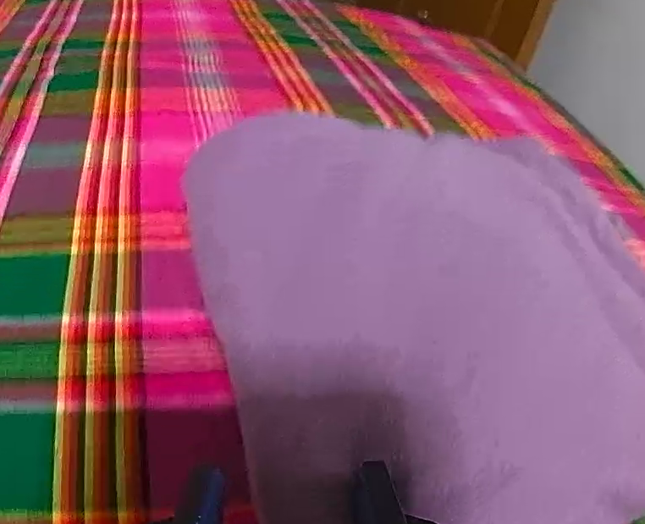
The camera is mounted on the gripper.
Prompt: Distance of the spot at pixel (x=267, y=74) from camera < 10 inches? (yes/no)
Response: No.

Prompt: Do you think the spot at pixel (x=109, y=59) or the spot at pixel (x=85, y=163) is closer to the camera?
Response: The spot at pixel (x=85, y=163).

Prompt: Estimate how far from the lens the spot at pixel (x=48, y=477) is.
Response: About 5.3 inches.

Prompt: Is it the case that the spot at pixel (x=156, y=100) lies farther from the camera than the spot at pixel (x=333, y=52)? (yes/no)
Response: No.

